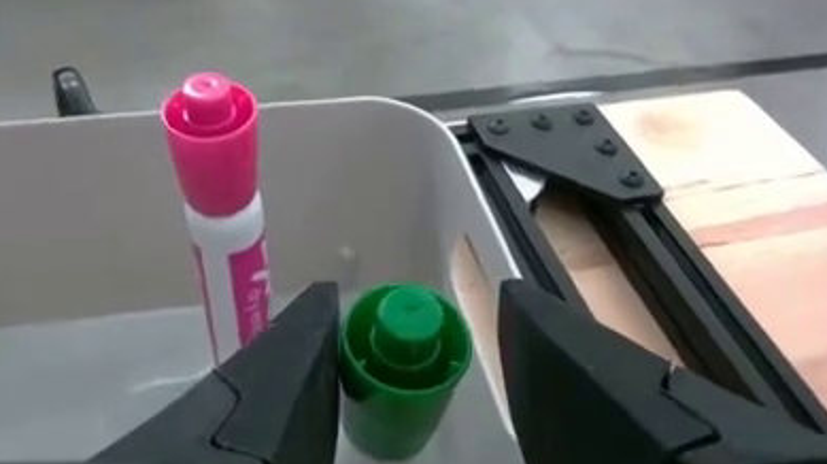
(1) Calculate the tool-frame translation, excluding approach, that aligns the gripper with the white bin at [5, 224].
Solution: 11.6 centimeters left and 2.1 centimeters down
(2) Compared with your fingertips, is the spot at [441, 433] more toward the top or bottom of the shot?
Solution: bottom
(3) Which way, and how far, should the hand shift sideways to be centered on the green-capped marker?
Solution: 0.5 centimeters left
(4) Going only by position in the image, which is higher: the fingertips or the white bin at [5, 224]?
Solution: the white bin at [5, 224]
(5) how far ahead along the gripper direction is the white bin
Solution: 8.8 centimeters
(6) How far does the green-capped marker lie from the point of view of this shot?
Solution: 9.3 centimeters
